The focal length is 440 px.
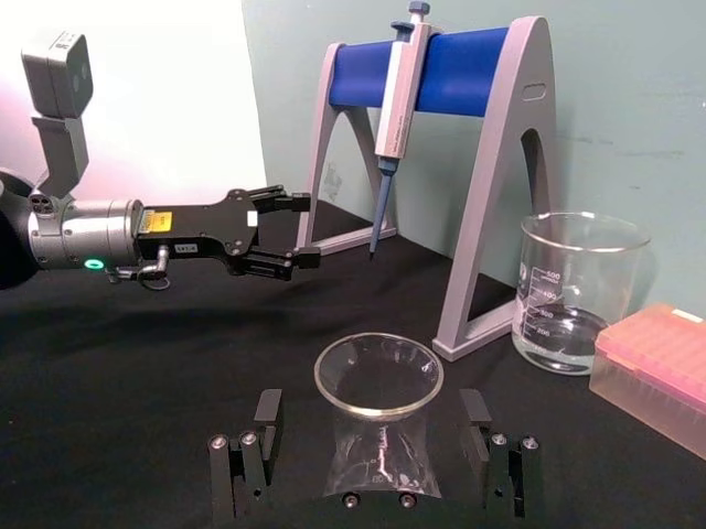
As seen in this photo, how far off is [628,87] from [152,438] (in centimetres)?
46.4

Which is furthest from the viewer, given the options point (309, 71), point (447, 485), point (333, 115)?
point (309, 71)

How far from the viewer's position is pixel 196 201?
1024 mm

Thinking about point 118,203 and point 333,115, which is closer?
point 118,203

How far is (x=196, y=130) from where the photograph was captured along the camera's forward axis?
3.157 ft

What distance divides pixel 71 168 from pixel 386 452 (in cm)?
29.0

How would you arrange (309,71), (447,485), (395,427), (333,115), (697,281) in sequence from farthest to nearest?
(309,71) → (333,115) → (697,281) → (447,485) → (395,427)

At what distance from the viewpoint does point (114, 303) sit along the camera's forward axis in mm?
510

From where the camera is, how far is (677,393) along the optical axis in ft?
0.939

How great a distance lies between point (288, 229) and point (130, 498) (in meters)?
0.489

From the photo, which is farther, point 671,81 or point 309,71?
point 309,71

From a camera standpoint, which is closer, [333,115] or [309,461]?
[309,461]

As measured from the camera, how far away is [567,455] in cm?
29.0

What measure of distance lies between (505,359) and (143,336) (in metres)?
0.355

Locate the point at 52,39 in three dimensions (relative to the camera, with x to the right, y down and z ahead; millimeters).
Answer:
(-174, -132, 251)

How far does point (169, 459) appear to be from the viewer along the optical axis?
30.1cm

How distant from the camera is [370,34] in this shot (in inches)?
23.84

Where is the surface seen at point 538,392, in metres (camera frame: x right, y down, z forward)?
(0.151, 0.103, 0.347)

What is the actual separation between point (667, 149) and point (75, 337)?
0.571 meters

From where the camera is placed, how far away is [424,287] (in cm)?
51.8

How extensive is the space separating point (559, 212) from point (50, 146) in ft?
1.407

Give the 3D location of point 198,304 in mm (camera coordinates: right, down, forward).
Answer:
(-175, 46, 498)

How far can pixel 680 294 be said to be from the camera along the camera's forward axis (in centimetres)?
35.9
